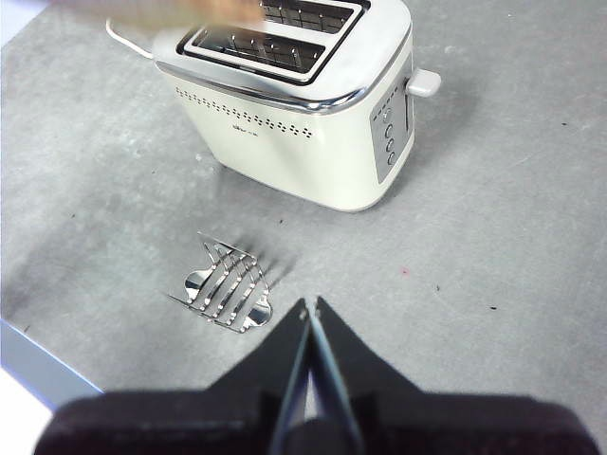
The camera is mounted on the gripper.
need to line the fingers up with the shiny metal rack at (225, 283), which way, left or right?
Left!
Forward distance along the tool axis, fingertips to the shiny metal rack at (225, 283)?
About 321 mm, forward only.
